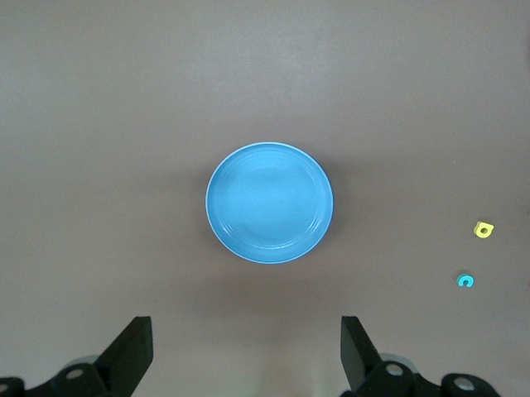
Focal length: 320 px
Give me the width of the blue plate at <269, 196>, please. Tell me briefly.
Best guess: 19.7 centimetres.
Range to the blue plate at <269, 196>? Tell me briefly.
It's roughly 51.6 centimetres from the lens.
